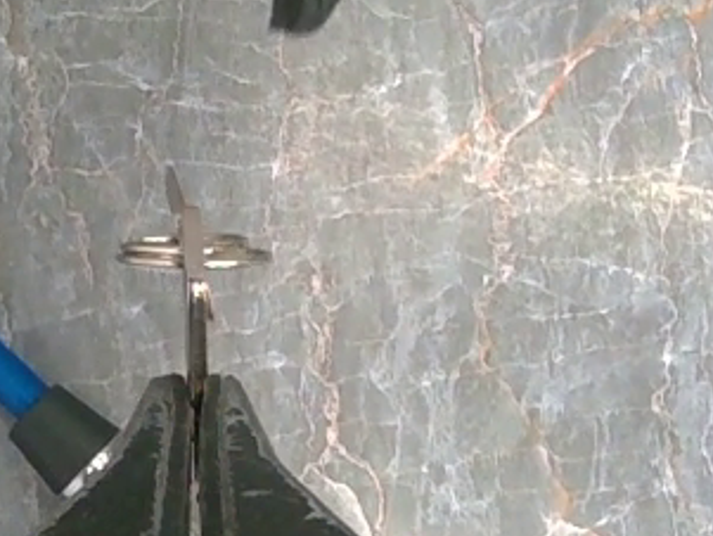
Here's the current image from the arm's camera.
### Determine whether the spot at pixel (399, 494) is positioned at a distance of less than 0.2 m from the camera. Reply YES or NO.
NO

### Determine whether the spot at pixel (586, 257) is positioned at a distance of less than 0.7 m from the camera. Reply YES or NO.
YES

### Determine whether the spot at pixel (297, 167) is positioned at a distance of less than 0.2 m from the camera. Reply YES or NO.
NO

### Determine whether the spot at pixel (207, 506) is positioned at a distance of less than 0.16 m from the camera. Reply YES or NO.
YES

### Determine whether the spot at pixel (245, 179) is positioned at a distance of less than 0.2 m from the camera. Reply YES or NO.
NO

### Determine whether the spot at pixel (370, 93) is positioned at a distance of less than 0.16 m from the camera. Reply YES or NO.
NO

